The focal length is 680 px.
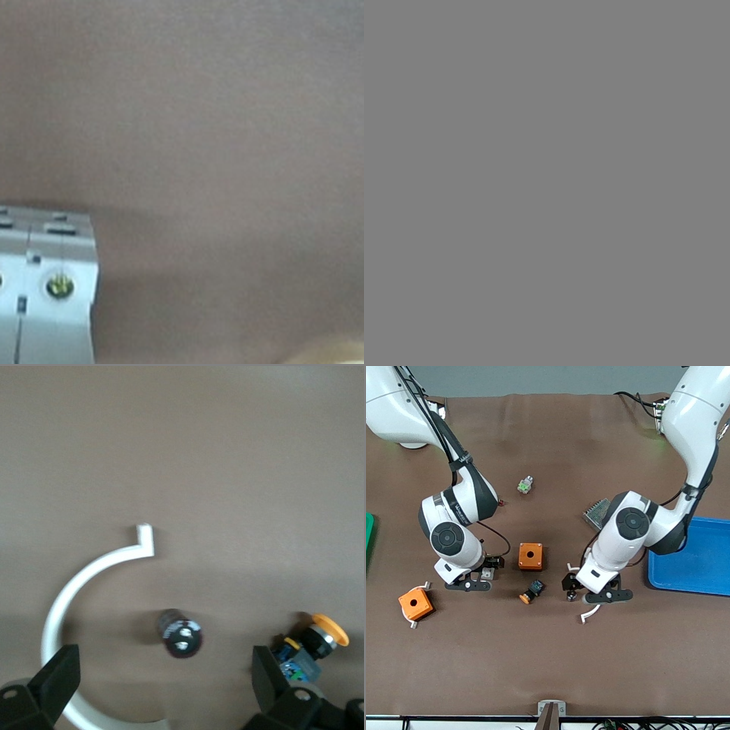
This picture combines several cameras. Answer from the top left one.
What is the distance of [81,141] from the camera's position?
7.73 inches

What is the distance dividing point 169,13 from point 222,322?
98 millimetres

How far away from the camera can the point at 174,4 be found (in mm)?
189

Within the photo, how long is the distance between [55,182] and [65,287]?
1.64 inches

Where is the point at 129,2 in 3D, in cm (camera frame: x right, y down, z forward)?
(-1.5, -5.0, 18.7)

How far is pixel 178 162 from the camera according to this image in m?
0.203

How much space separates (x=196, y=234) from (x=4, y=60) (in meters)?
0.077

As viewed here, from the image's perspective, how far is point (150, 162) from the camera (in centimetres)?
20.2

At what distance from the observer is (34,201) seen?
0.199 metres

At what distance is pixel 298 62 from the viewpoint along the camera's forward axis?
20.0 centimetres

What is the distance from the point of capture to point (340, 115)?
20.7 centimetres

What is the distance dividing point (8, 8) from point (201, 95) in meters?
0.060

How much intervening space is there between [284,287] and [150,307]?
4.2 centimetres

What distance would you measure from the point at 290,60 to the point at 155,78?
3.9 centimetres

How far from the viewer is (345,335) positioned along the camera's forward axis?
230 mm

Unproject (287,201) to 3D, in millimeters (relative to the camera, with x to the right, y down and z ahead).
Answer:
(31, 6, 213)

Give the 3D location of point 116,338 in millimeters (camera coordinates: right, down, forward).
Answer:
(-21, 49, 217)

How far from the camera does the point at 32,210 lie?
200 millimetres
